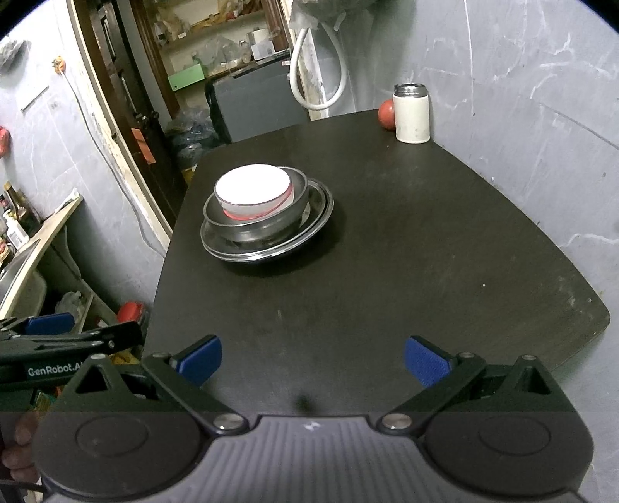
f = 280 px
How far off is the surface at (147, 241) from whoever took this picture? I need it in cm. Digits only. 105.4
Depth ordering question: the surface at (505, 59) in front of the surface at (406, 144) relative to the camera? yes
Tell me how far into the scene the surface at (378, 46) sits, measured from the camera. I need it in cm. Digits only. 50.7
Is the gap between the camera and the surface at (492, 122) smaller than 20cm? no
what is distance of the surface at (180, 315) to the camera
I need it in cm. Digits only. 29.1
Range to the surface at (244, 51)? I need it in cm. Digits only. 159.3
